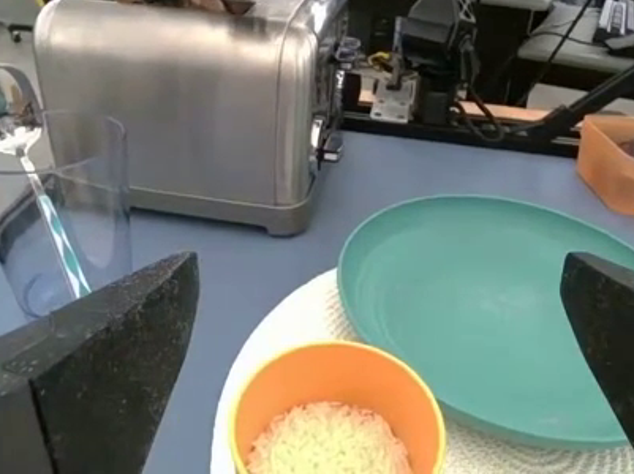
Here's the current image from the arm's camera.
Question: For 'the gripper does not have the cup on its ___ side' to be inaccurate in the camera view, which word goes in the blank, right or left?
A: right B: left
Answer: B

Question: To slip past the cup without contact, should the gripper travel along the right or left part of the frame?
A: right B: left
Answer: A

